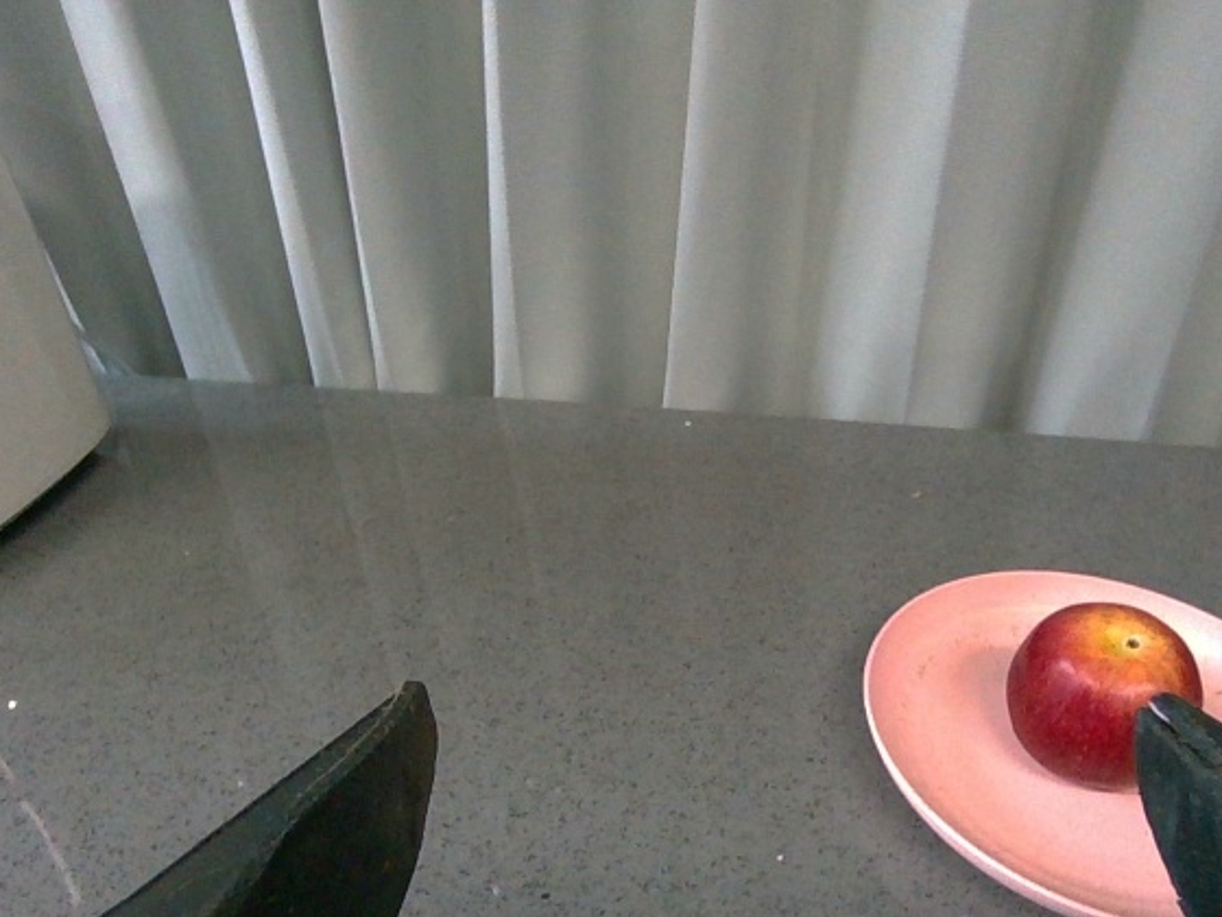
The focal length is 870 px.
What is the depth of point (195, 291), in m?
0.756
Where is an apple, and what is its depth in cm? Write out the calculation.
Location: (1094, 660)
Opposite edges: (1039, 763), (1156, 618)
Apparent size = √((1156 − 1039)² + (763 − 618)²) = 186 px
True size ≈ 8.1 cm
Depth = focal length × true size / apparent size = 870 × 8.1 / 186 = 37.9 cm
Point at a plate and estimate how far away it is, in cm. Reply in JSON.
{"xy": [1059, 841], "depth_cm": 37.0}
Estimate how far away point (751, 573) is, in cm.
54.9
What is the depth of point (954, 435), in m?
0.721
